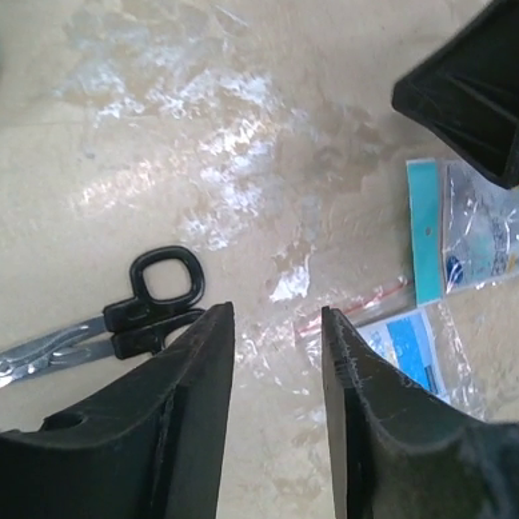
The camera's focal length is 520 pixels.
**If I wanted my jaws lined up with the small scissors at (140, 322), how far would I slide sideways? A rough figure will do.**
left: 7 cm

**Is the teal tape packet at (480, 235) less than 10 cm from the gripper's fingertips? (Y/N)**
N

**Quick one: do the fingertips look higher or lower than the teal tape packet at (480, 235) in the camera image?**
lower

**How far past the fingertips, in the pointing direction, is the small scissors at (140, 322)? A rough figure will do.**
5 cm

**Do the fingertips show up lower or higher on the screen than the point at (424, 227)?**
lower

